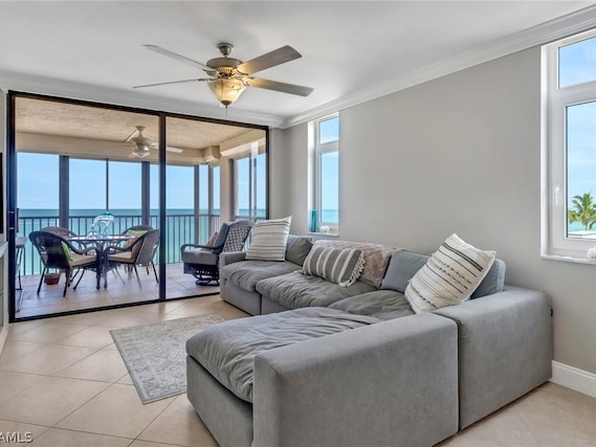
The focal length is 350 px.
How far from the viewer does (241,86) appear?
8.90ft

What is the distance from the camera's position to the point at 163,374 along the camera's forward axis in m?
2.48

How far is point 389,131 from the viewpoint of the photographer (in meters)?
3.64

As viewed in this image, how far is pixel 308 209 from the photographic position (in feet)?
16.1

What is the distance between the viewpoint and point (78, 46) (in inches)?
108

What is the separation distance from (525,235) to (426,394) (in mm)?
1575

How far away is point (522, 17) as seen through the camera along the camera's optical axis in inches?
91.5

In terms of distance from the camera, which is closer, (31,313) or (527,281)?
(527,281)

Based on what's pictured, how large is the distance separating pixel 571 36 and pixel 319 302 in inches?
99.0

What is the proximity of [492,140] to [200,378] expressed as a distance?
2679mm

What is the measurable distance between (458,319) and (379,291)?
3.40ft

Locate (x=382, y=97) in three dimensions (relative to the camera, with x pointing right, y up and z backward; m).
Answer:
(0.89, 1.32, -3.70)

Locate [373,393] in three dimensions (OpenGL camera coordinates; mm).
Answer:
(319, -720, -1494)

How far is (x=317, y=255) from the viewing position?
3.57 m

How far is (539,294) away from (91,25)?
3549 millimetres

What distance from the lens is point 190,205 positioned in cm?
697

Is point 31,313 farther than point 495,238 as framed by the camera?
Yes

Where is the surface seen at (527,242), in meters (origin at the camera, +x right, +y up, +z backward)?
(1.67, -0.14, -2.58)

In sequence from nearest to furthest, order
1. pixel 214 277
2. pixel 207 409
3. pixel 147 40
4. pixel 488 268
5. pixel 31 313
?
1. pixel 207 409
2. pixel 488 268
3. pixel 147 40
4. pixel 31 313
5. pixel 214 277

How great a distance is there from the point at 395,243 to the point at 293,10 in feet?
7.57

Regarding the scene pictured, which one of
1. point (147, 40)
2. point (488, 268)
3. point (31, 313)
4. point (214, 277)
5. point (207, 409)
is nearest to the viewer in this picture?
point (207, 409)

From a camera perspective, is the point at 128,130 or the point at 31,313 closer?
the point at 31,313

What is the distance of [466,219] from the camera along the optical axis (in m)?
2.96
